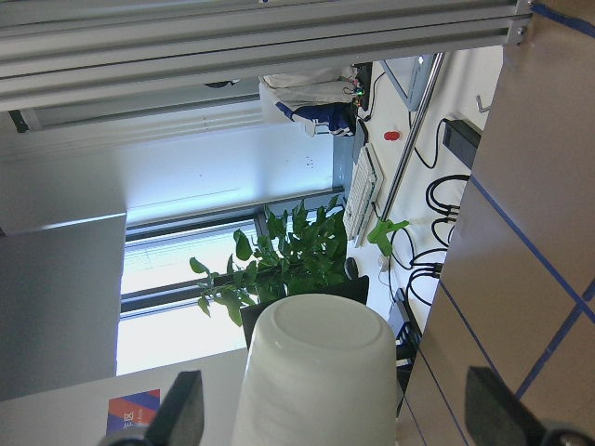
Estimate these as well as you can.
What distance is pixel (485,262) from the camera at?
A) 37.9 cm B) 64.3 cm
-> B) 64.3 cm
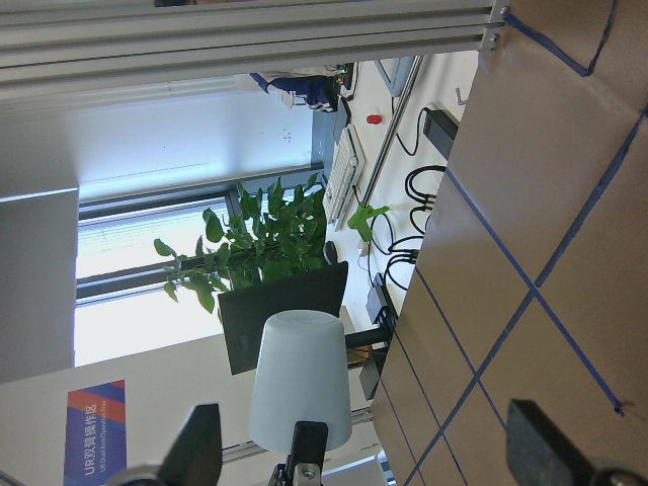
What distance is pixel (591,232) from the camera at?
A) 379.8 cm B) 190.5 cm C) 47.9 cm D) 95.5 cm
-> C) 47.9 cm
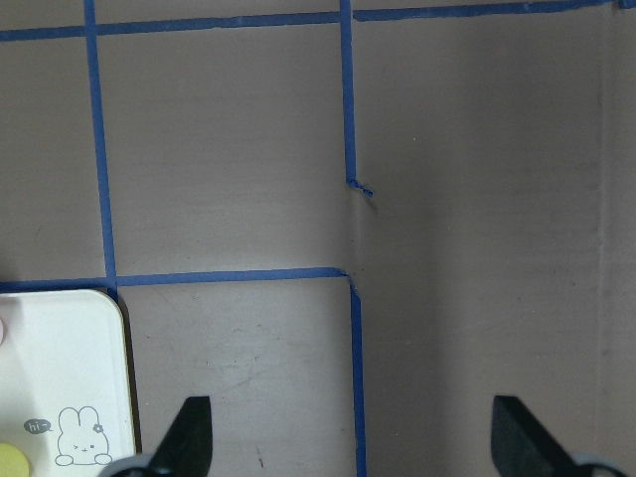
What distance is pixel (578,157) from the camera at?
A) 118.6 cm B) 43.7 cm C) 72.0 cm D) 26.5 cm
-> B) 43.7 cm
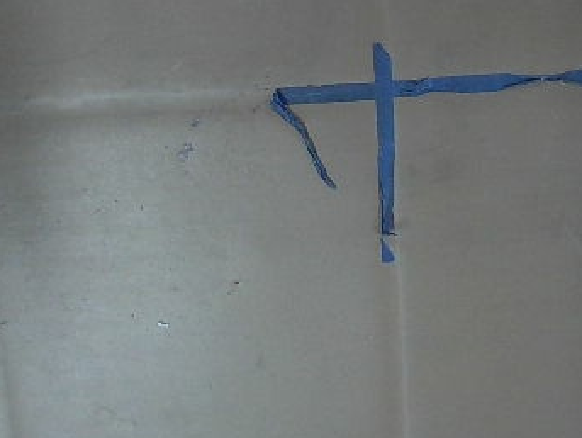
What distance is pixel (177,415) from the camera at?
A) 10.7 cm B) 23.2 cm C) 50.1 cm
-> C) 50.1 cm
